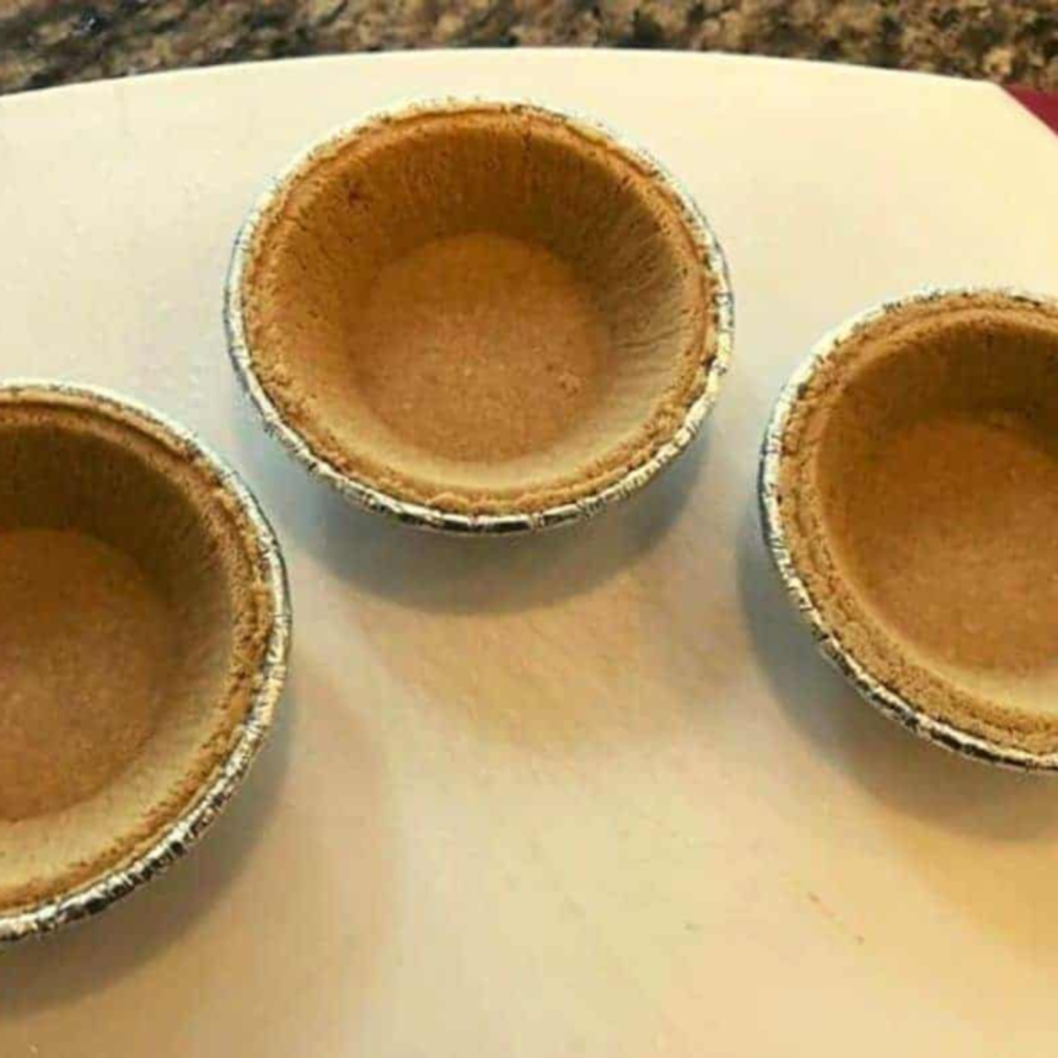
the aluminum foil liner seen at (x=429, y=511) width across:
8.0 centimetres
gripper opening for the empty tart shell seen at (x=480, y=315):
8.4 centimetres
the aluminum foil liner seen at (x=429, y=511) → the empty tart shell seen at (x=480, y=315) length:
5.2 centimetres
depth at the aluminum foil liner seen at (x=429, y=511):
41.9 centimetres
